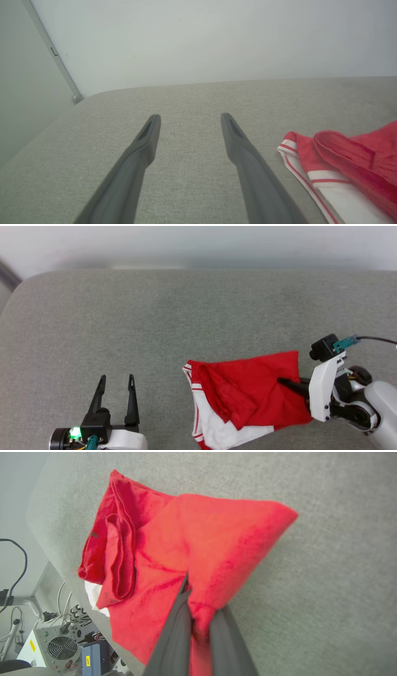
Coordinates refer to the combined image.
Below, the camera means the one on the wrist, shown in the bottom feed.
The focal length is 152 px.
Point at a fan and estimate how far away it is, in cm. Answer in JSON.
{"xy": [62, 648], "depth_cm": 64.8}
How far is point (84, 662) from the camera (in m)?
0.474
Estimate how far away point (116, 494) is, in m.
0.167
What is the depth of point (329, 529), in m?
0.122
